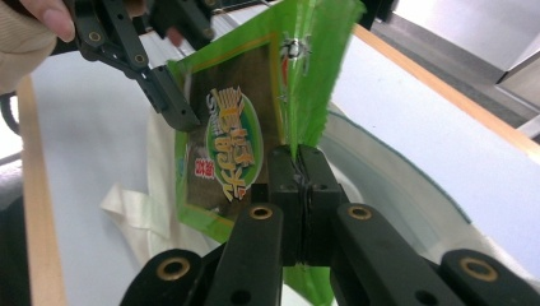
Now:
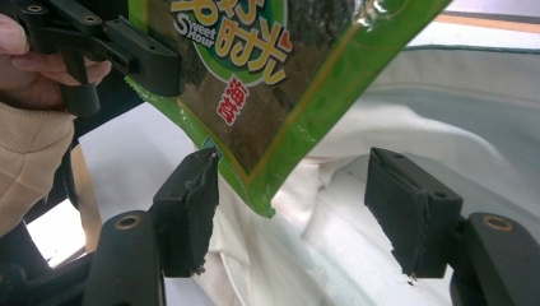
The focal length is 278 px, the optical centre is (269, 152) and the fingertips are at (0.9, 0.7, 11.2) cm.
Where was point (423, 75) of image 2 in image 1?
[336, 134]
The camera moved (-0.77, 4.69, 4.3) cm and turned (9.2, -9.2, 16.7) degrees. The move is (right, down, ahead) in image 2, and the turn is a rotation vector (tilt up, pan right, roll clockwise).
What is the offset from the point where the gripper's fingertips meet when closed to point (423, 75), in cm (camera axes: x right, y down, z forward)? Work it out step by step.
In image 1: (336, 134)
Lens distortion: small
With the camera's turn undone = (336, 134) rotated by (-9.2, 9.2, -16.7) degrees = (383, 152)
Disparity in y = 152 − 75 = 77 px
Pixels from centre = 152 − 152 = 0 px
Depth = (focal length × move down − pixels from centre × move ahead) ÷ disparity = (278 × 4.69 − 0 × 4.3) ÷ 77 = (1303.82 − 0) ÷ 77 = 1303.82 ÷ 77 = 16.9 cm
Right of the camera = (x − centre x) × depth ÷ focal length = (423 − 269) × 16.9 ÷ 278 = 9.4 cm
Down from the camera = (y − centre y) × depth ÷ focal length = (75 − 152) × 16.9 ÷ 278 = -4.7 cm
Offset = (right, down, depth) − fingertips = (9.4, -4.7, 16.9) − (0.9, 0.7, 11.2) = (8.5, -5.4, 5.7) cm
Is that point where the fingertips would close? no
